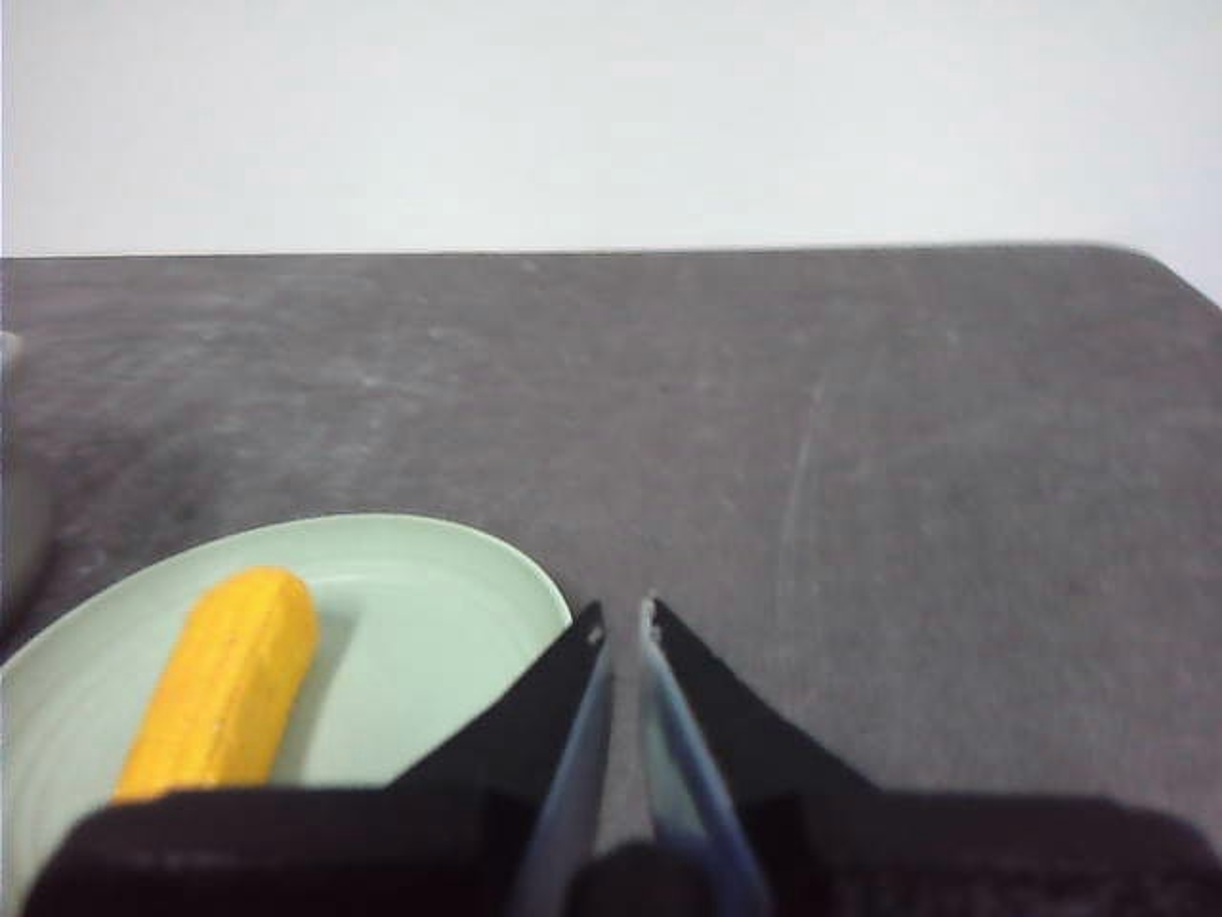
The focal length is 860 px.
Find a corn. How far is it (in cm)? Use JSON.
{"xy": [249, 640], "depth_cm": 28.5}
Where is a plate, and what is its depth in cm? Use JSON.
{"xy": [434, 612], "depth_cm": 34.4}
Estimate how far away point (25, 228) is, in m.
0.834
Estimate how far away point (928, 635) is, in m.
0.327
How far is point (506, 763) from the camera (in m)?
0.083
